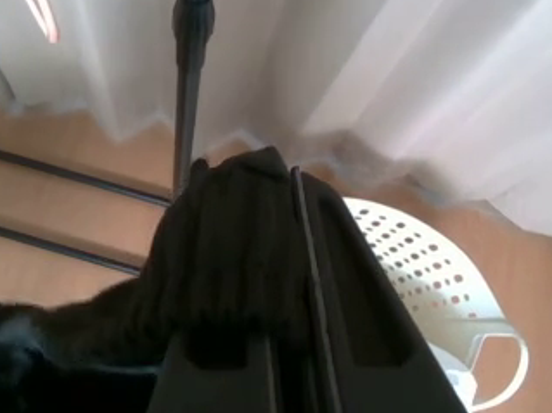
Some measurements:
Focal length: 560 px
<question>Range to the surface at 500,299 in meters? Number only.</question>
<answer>1.36</answer>
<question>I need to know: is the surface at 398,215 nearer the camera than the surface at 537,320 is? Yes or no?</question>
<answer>Yes</answer>
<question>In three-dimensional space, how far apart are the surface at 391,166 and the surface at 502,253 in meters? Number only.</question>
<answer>0.42</answer>
